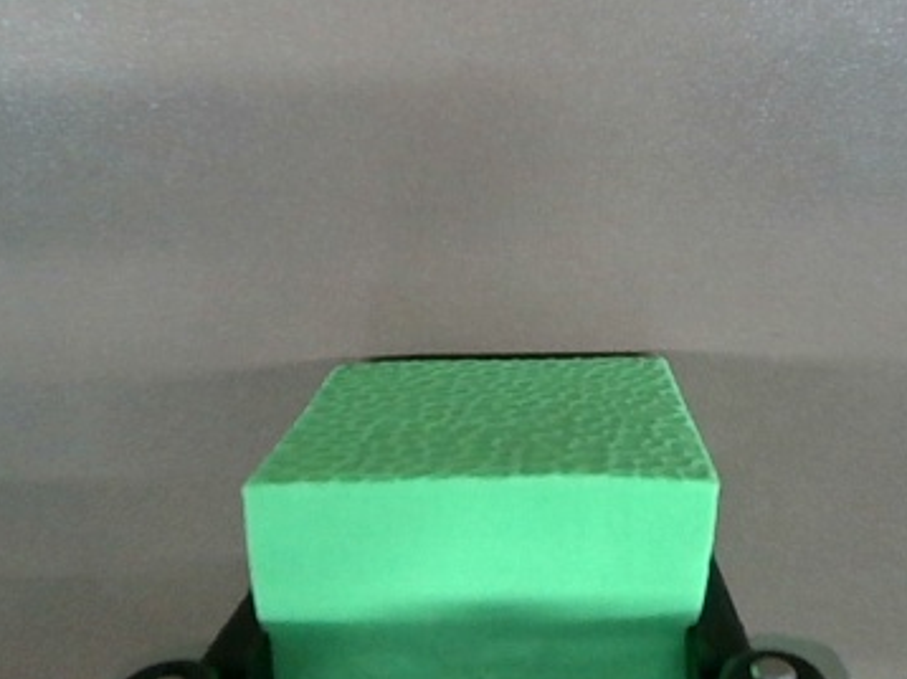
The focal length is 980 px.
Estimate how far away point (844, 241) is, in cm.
18.5
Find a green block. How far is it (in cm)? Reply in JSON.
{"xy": [482, 535], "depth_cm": 12.3}
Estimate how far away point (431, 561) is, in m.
0.12
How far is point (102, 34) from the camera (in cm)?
17.9
